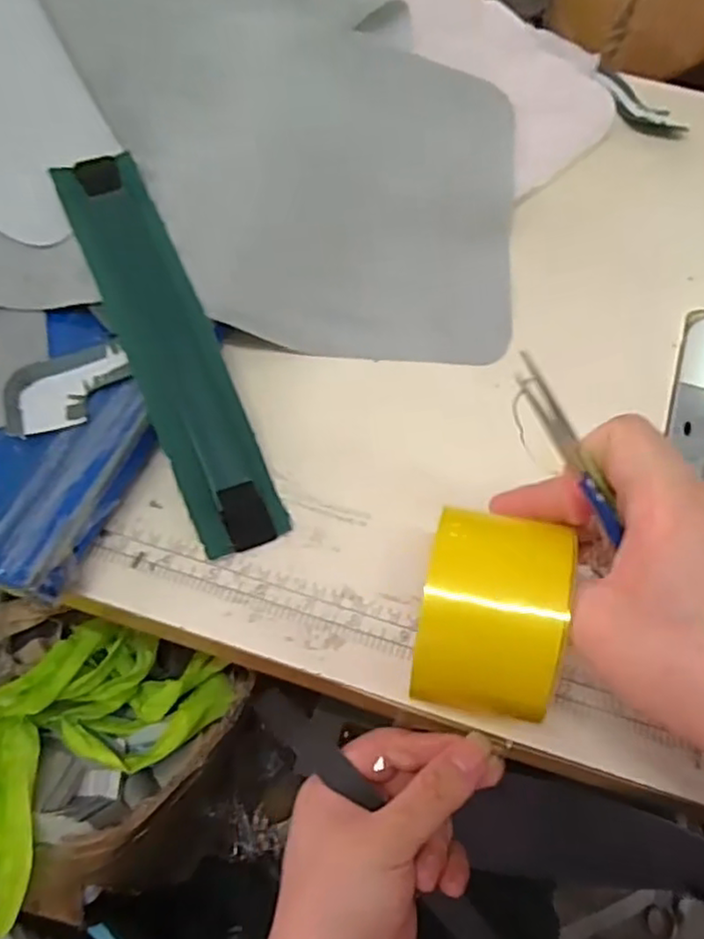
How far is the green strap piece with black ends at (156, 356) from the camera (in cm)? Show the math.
Endpoints: (90, 159), (256, 548)
Real size ≈ 23.4 cm
Size in the image = √((256 - 90)² + (548 - 159)²) = 423 px
Focal length ≈ 670 px
Depth = focal length × real size / size in the image = 670 × 23.4 / 423 = 37.1 cm
